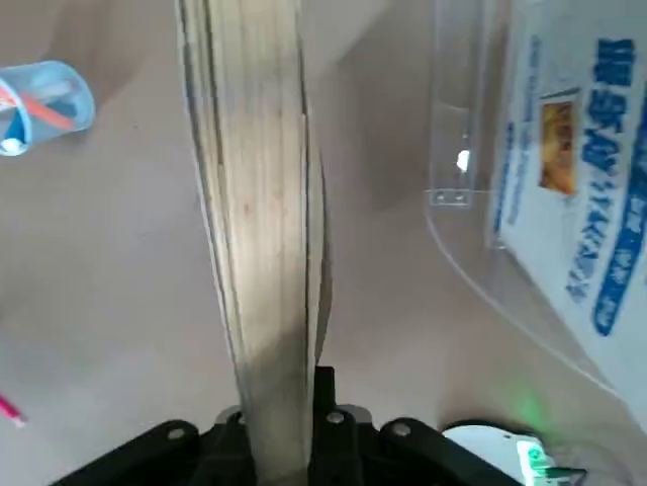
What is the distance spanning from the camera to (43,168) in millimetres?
553

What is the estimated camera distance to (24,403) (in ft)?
3.161

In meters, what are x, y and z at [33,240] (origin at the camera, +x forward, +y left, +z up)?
(0.639, 0.479, 0.007)

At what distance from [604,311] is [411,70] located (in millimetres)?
276

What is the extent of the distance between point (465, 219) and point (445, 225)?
23mm

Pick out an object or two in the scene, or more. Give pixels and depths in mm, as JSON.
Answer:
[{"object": "white booklet", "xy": [567, 181], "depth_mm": 220}]

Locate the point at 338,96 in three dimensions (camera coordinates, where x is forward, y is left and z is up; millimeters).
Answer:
(405, -14, 153)

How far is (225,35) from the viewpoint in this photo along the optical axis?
0.077 meters

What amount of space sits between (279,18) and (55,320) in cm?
86.0

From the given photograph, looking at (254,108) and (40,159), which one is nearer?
(254,108)

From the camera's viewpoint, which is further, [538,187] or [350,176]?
[350,176]

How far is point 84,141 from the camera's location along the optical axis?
510 mm

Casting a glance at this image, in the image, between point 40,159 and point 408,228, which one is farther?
point 40,159

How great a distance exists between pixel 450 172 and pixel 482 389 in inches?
13.46

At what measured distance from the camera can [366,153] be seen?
16.88 inches

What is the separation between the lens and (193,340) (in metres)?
0.672

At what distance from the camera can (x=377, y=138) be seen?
417mm

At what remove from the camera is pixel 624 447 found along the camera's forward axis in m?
0.561
